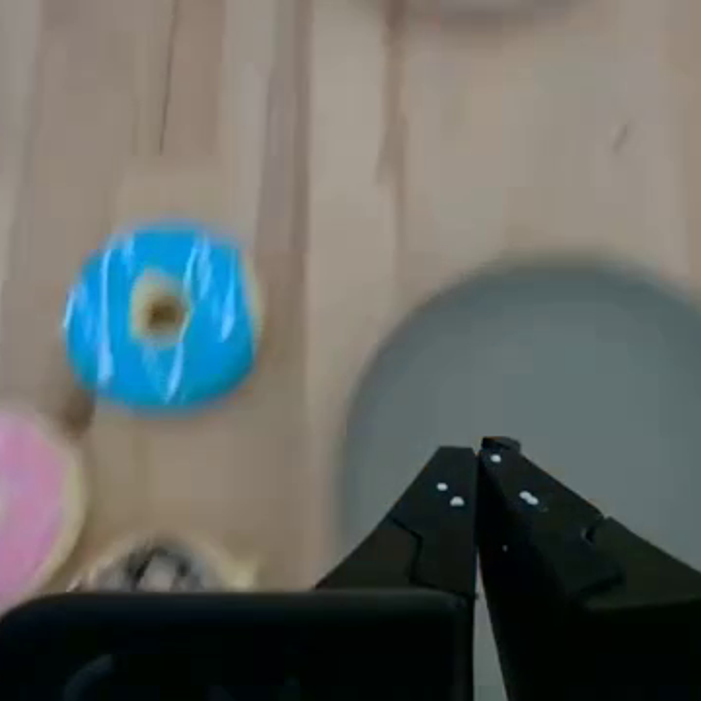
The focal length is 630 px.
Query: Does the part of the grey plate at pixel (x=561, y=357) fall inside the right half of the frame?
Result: Yes
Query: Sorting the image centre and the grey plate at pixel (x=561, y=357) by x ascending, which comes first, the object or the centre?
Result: The centre
